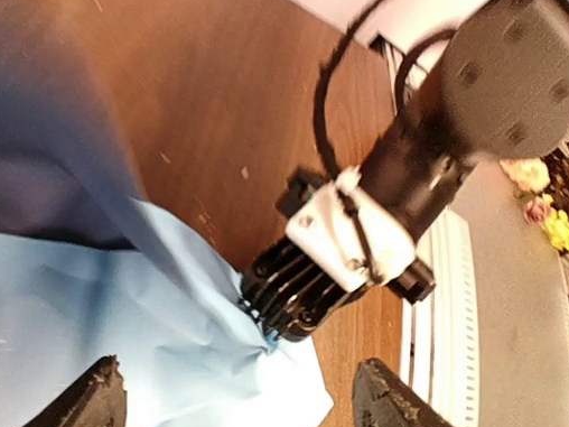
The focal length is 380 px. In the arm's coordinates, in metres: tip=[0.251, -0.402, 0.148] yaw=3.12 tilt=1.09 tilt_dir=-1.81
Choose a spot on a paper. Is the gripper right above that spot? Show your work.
Paper: pixel (36, 332)
Going straight down, the gripper lands at: (149, 397)
Offset right in the image ~ -0.073 m
Offset up in the image ~ 0.027 m
Image right, in the arm's axes = (cos(yaw), sin(yaw)) = (cos(3.12), sin(3.12)) = (-1.000, 0.022)
Image up, in the arm's axes = (-sin(yaw), cos(yaw)) = (-0.022, -1.000)
Move = offset right * image right + offset up * image up = -0.073 * (-1.000, 0.022) + 0.027 * (-0.022, -1.000) = (0.072, -0.029) m
Target = tip + move = (0.251, -0.402) + (0.072, -0.029) = (0.323, -0.431) m
Distance to move = sqrt(0.072**2 + (-0.029)**2) = 0.078 m
Lined up (within 0.02 m)? 0.078 >= 0.02, so no
